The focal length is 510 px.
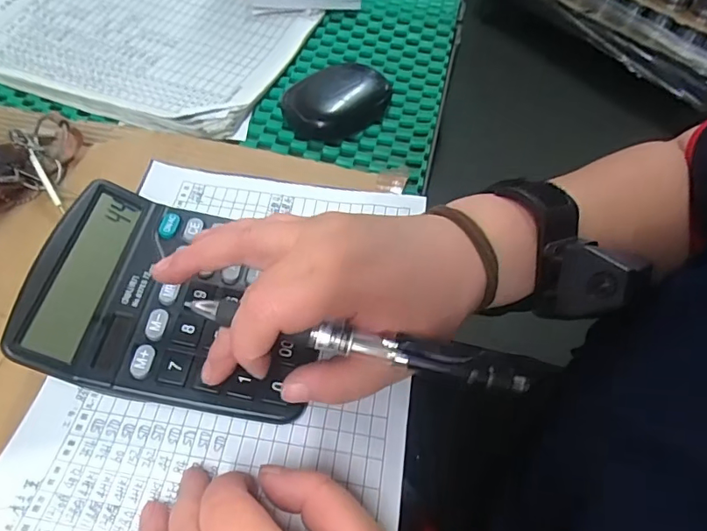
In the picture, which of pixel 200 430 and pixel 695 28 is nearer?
pixel 200 430

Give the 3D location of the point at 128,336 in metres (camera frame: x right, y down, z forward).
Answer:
(-0.113, 0.036, 0.247)

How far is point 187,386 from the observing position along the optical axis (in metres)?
0.236

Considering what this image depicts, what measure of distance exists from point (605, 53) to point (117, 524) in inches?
96.96

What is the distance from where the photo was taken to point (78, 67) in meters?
0.444

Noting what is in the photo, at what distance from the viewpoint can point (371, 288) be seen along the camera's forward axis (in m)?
0.211

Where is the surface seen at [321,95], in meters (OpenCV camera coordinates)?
(-0.026, -0.132, 0.408)

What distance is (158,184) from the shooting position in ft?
1.133

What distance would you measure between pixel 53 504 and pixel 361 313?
0.536 ft

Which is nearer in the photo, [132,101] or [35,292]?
[35,292]

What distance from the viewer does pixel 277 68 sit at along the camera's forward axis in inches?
18.40

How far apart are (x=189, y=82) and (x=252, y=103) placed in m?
0.061

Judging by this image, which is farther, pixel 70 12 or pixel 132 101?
pixel 70 12

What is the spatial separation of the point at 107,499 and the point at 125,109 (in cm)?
30.6

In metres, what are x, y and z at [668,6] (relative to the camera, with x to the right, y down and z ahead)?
(1.152, -0.946, 2.037)

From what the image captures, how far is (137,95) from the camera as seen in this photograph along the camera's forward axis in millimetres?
416

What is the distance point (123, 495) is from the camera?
22.3 cm

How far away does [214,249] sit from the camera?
0.233 metres

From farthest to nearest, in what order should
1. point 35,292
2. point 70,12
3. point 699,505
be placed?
point 70,12, point 35,292, point 699,505

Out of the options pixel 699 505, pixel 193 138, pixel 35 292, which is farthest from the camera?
pixel 193 138

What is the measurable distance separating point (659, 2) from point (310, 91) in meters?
2.196

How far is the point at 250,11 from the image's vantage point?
0.501 meters

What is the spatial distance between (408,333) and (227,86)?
1.015 ft
